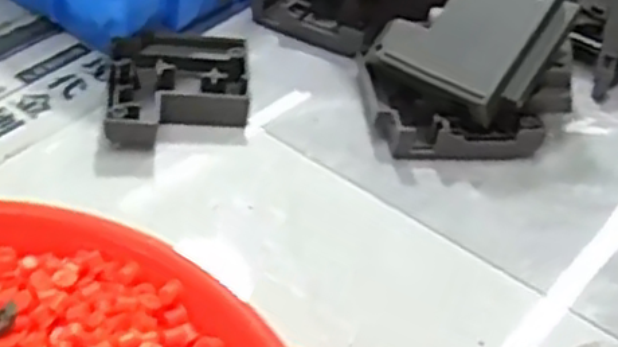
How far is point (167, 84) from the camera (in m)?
0.468
